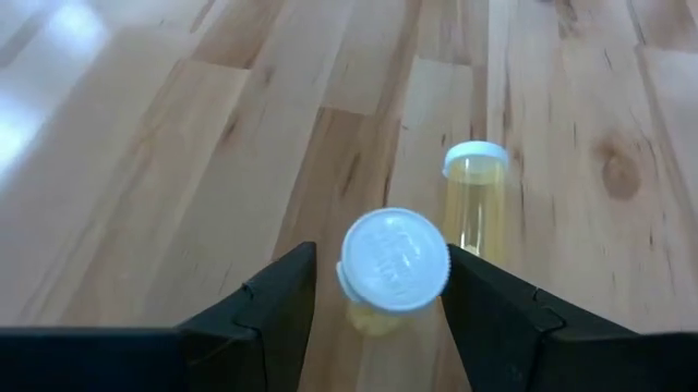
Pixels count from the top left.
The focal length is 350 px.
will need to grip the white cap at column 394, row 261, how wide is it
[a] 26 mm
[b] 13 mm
a
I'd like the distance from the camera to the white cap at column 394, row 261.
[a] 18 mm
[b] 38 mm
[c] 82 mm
c
